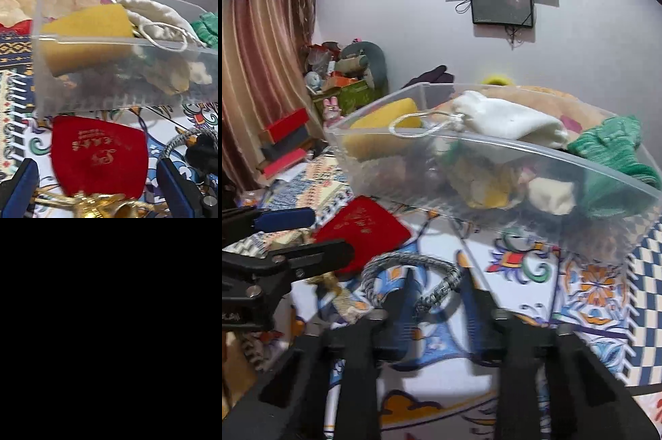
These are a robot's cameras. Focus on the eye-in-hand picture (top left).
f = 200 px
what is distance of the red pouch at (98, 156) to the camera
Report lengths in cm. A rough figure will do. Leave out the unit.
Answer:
14
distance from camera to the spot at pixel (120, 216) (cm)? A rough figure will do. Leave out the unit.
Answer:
11
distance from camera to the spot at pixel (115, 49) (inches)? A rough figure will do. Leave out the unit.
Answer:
5
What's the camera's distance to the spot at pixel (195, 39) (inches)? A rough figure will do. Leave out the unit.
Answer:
6
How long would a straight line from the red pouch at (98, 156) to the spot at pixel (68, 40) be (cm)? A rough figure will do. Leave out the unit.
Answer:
8
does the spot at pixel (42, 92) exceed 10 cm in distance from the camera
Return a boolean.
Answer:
true
